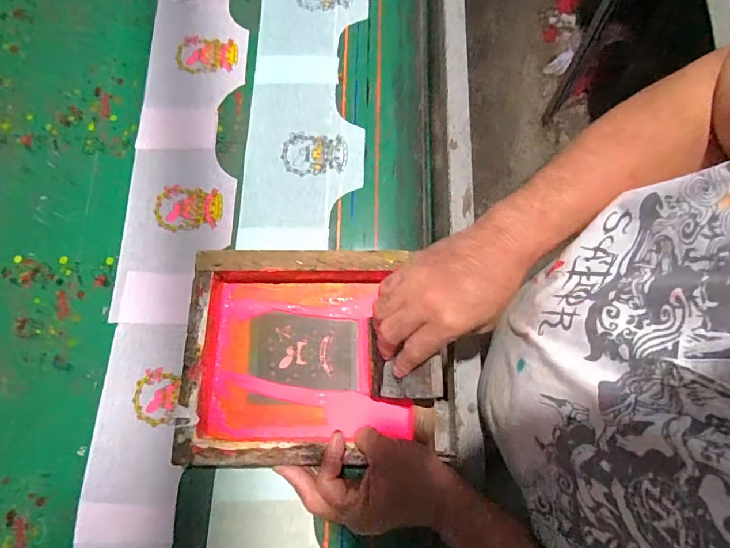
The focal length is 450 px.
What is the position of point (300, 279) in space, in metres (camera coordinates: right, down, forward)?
(-0.078, 0.007, 0.541)

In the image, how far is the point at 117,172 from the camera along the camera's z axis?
575 mm

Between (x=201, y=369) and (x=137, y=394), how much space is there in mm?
96

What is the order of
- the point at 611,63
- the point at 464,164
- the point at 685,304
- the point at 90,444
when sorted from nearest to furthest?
the point at 685,304 < the point at 90,444 < the point at 464,164 < the point at 611,63

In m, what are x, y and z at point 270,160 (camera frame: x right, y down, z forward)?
(-0.122, -0.146, 0.580)

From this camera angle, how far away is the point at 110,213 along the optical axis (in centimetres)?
56.3

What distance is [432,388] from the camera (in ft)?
1.352

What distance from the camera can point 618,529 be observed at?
11.98 inches

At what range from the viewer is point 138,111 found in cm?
60.5

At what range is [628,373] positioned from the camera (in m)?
0.310

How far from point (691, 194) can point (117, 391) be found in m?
0.573

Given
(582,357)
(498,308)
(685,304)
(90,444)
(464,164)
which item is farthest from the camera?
(464,164)

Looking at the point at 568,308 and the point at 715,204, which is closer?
the point at 715,204

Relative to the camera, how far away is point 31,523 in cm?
47.4

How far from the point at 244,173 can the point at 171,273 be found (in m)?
0.153

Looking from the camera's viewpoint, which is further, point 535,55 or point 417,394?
point 535,55

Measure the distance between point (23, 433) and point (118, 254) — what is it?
22.0cm

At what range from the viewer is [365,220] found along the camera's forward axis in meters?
0.561

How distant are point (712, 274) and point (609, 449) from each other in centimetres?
13.1

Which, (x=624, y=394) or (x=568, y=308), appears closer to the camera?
(x=624, y=394)

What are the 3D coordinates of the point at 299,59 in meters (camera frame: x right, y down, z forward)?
(-0.090, -0.296, 0.621)

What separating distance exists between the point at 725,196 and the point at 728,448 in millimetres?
151

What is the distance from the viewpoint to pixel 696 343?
271mm
